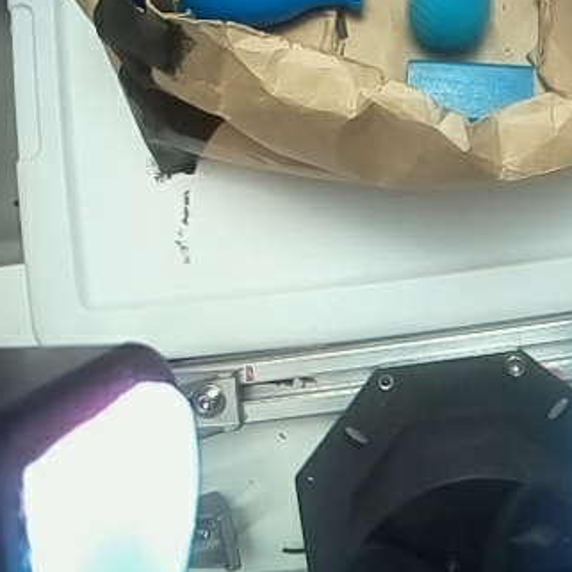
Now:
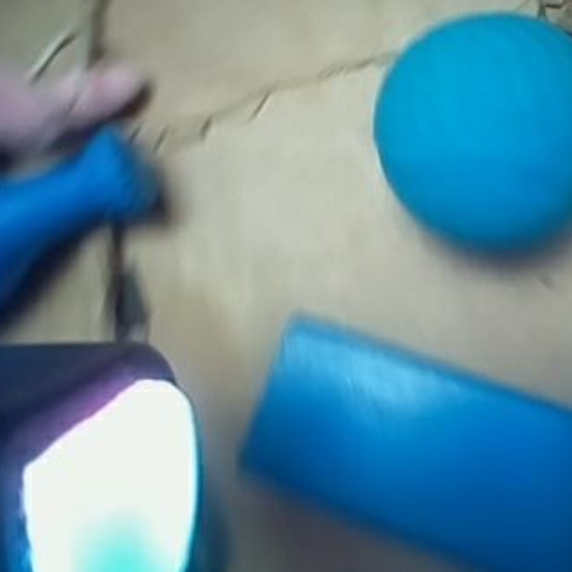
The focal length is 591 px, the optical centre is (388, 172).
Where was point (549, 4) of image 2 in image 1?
out of view
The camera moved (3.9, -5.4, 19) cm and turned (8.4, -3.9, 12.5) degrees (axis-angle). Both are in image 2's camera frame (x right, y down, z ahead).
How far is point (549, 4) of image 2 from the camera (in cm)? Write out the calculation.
Same point in image 1: out of view, so can't triangulate
Estimated depth ≈ 13.0 cm
